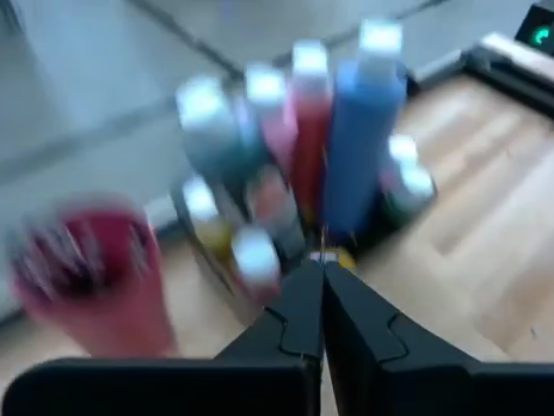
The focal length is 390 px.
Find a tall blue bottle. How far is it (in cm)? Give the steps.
Pixel: (370, 87)
Endpoints: (332, 126), (390, 134)
Size in the image = sqrt((390 - 332)**2 + (134 - 126)**2) = 59 px
Actual size ~ 4.1 cm
Depth = focal length * actual size / size in the image = 390 * 4.1 / 59 = 27.1 cm
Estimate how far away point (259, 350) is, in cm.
6.1
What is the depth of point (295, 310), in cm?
7.6
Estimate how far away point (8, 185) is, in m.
1.531
